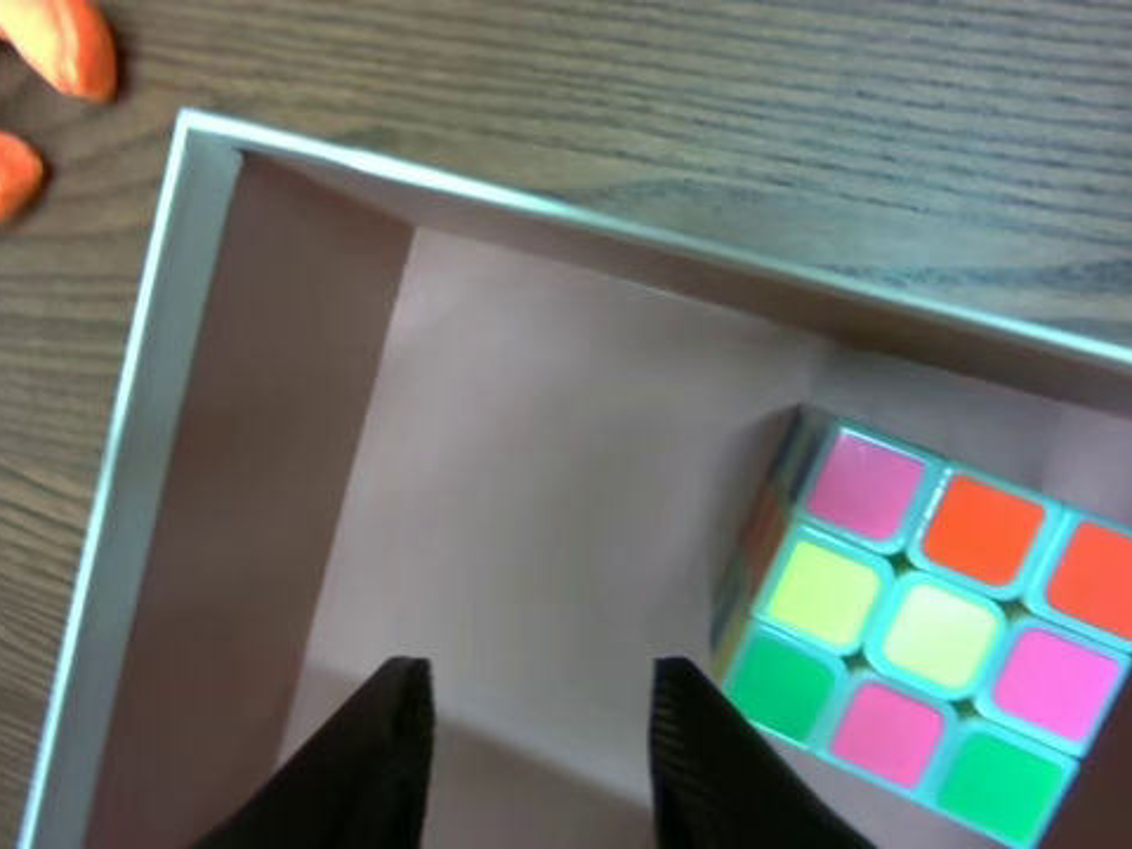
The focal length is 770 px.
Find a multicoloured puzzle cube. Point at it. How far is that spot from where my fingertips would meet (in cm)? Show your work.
Where the fingertips would meet: pixel (524, 702), depth: about 9.5 cm
Multicoloured puzzle cube: pixel (939, 604), depth: about 12.4 cm
Ahead = object depth - fingertip depth = 12.4 - 9.5 = 2.9 cm
Right of the fingertips: about 6.8 cm
Down from the fingertips: about -0.5 cm
Total distance = sqrt(ahead^2 + right^2 + down^2) = sqrt(2.9^2 + 6.8^2 + (-0.5)^2) = 7.4 cm
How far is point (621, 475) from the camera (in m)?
0.193
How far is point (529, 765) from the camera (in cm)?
20.4
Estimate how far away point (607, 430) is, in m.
0.193
